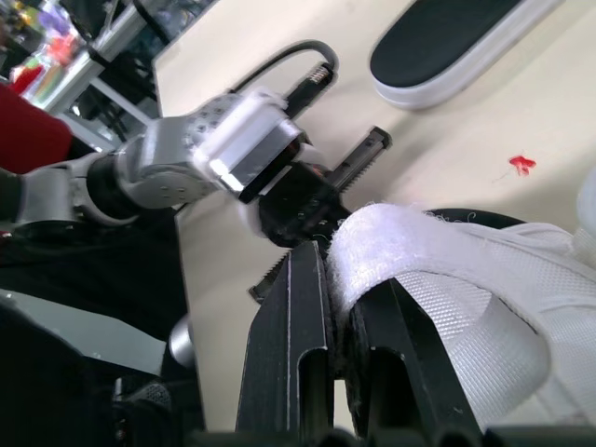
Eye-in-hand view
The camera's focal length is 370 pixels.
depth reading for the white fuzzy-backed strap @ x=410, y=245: 0.07 metres
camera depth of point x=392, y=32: 0.29 metres
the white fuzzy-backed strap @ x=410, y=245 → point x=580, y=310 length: 0.09 metres
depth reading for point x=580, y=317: 0.12 metres
